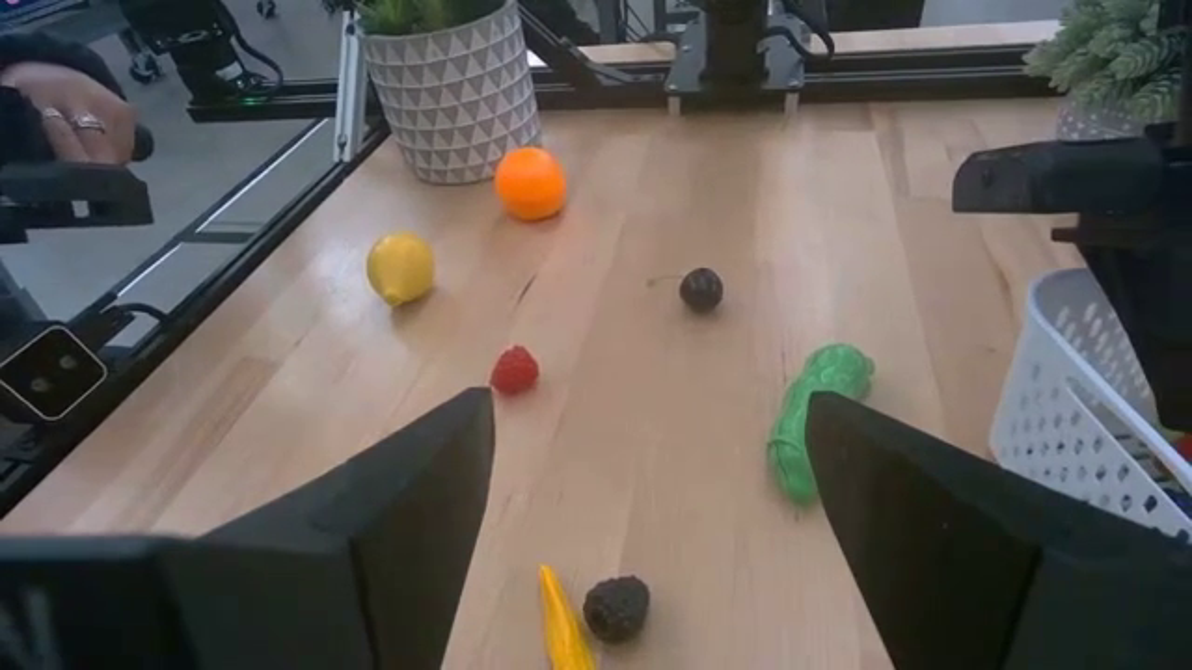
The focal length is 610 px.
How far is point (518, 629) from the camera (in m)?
0.24
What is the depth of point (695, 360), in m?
0.34
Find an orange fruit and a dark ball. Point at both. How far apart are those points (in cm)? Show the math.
Orange fruit: pixel (531, 179), depth ~ 44.4 cm
Dark ball: pixel (619, 596), depth ~ 22.9 cm
Difference in the image plane ~ 21.9 cm
Depth difference = 44.4 - 22.9 = 21.5 cm
Straight-line distance = sqrt(difference in the image plane**2 + depth difference**2) = sqrt(21.9**2 + 21.5**2) = 30.7 cm
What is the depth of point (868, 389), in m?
0.31
